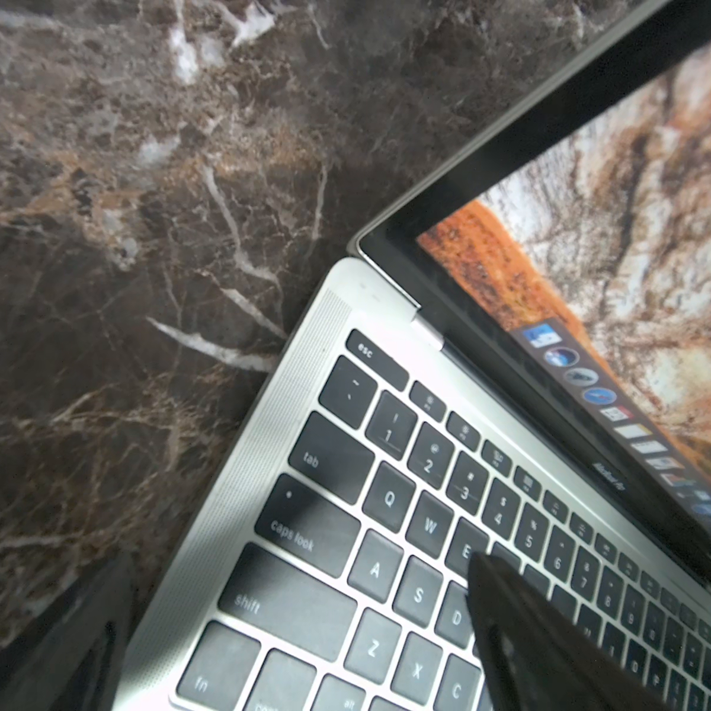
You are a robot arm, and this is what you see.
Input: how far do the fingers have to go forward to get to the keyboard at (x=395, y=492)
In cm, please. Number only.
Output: 3
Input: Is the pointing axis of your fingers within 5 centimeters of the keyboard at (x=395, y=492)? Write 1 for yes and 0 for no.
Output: 1
